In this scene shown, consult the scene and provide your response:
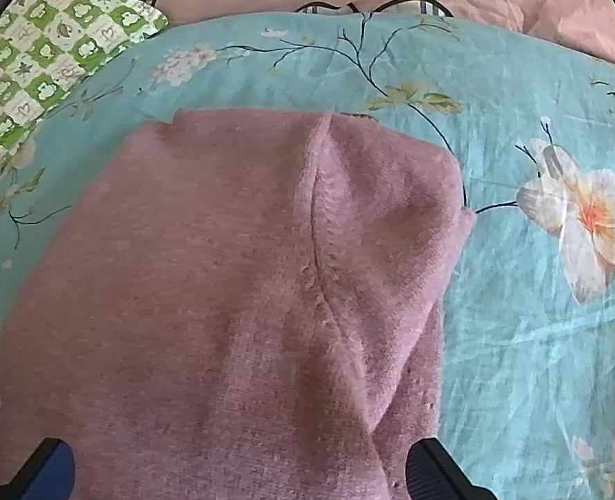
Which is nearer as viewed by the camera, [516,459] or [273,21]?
[516,459]

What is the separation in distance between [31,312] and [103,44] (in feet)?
1.363

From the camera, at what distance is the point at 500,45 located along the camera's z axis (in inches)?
12.55

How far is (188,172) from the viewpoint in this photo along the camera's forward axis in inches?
9.43

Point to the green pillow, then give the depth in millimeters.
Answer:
(37, 68), 419 millimeters

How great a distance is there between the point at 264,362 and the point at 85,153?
32.4 centimetres

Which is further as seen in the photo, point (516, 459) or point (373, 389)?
point (516, 459)

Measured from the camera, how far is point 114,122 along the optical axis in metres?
0.374

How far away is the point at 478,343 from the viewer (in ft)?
0.663

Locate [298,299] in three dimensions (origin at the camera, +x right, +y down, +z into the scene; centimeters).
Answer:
(-0.4, 1.9, 16.3)

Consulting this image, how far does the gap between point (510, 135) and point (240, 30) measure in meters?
0.294

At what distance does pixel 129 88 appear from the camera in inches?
15.72

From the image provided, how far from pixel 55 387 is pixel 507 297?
0.749 ft

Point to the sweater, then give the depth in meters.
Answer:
(244, 365), 0.147 meters

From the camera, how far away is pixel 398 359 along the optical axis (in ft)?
0.493

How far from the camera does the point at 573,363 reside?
0.624ft

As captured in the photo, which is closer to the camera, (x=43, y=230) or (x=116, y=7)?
(x=43, y=230)

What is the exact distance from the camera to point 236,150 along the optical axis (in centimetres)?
24.6

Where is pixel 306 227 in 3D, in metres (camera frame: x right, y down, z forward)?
(0.000, -0.010, 0.191)
